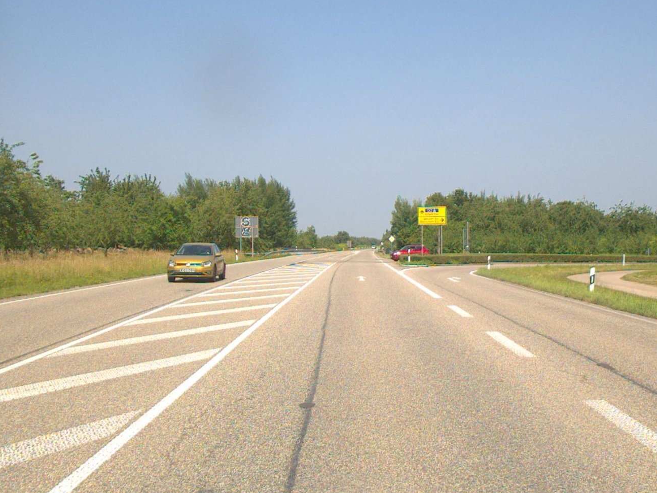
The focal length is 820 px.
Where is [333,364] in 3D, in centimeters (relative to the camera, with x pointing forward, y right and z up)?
(1025, 7, -141)

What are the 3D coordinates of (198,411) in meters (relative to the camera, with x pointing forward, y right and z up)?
(7.41, -1.16, -1.40)

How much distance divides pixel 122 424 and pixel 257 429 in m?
1.14

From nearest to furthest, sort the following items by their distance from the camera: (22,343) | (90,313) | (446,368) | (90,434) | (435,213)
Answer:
(90,434), (446,368), (22,343), (90,313), (435,213)

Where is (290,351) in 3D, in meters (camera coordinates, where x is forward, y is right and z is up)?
(11.45, -0.53, -1.40)

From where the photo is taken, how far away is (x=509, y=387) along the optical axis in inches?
345

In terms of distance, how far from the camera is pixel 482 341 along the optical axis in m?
12.6

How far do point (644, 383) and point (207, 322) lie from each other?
8626 mm

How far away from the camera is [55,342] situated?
12.5m

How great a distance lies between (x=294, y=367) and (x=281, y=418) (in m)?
2.90

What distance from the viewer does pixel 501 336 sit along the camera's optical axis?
528 inches

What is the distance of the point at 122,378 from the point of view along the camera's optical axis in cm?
920

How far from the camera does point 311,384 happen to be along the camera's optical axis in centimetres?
888

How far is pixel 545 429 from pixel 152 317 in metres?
10.9

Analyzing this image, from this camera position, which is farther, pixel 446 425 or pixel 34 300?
pixel 34 300

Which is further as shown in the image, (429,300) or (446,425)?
(429,300)

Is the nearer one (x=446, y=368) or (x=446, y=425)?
(x=446, y=425)

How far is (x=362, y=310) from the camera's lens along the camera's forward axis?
18210 millimetres

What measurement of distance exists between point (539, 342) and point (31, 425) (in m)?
8.07

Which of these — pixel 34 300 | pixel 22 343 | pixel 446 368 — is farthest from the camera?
pixel 34 300

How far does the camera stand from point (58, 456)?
19.1 ft

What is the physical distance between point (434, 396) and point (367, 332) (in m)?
5.64

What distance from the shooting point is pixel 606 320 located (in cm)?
1639
